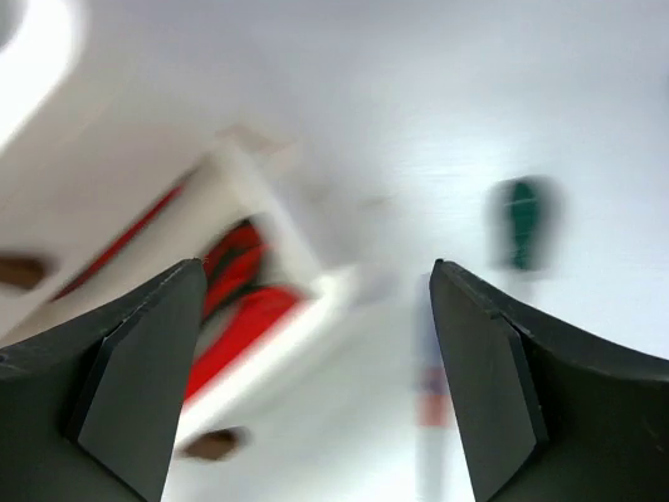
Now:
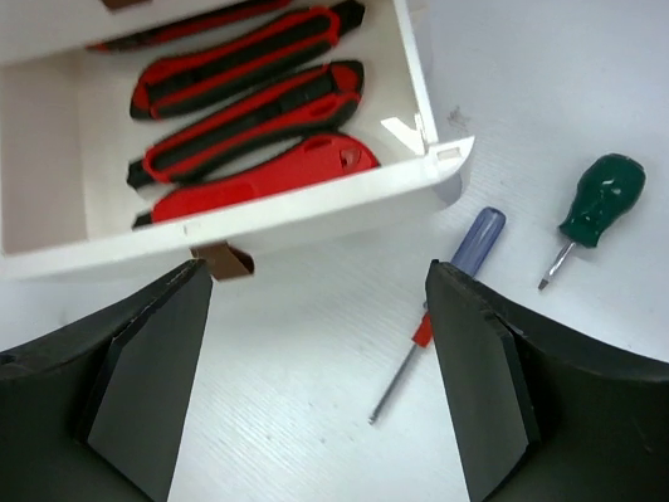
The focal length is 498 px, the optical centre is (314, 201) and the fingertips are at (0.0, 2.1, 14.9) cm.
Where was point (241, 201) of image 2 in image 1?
[203, 385]
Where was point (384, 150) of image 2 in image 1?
[303, 281]
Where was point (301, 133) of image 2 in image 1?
[232, 300]
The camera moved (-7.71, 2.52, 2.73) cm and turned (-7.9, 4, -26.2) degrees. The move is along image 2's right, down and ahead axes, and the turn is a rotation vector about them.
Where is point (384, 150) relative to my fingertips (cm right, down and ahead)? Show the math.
Same point in image 1: (303, 281)
Lens distortion: small
Without the rotation = (303, 281) rotated by (7.9, -4, 26.2) degrees = (251, 193)
Parallax in x = 251 - 384 = -133 px
Pixels from centre = 251 - 314 = -63 px
Depth = (focal length · move right - pixels from centre · move ahead) / parallax = (498 · (-7.71) - (-63) · 2.73) / (-133) = (-3839.58 - (-171.99)) / (-133) = -3667.59 / (-133) = 27.6 cm
Right of the camera = (x - centre x) · depth / focal length = (384 - 314) · 27.6 / 498 = 3.9 cm
Down from the camera = (y - centre y) · depth / focal length = (150 - 201) · 27.6 / 498 = -2.8 cm
Offset = (right, down, depth) - fingertips = (3.9, -2.8, 27.6) - (0.0, 2.1, 14.9) = (3.9, -4.9, 12.7) cm
Between the fingers? no
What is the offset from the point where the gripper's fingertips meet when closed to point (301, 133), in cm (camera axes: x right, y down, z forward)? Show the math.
Same point in image 1: (232, 300)
Lens distortion: small
Without the rotation = (232, 300) rotated by (7.9, -4, 26.2) degrees = (178, 179)
Parallax in x = 178 - 301 = -123 px
Pixels from centre = 178 - 314 = -136 px
Depth = (focal length · move right - pixels from centre · move ahead) / parallax = (498 · (-7.71) - (-136) · 2.73) / (-123) = (-3839.58 - (-371.28)) / (-123) = -3468.3 / (-123) = 28.2 cm
Right of the camera = (x - centre x) · depth / focal length = (301 - 314) · 28.2 / 498 = -0.7 cm
Down from the camera = (y - centre y) · depth / focal length = (133 - 201) · 28.2 / 498 = -3.9 cm
Offset = (right, down, depth) - fingertips = (-0.7, -3.9, 28.2) - (0.0, 2.1, 14.9) = (-0.7, -6.0, 13.3) cm
Between the fingers? no
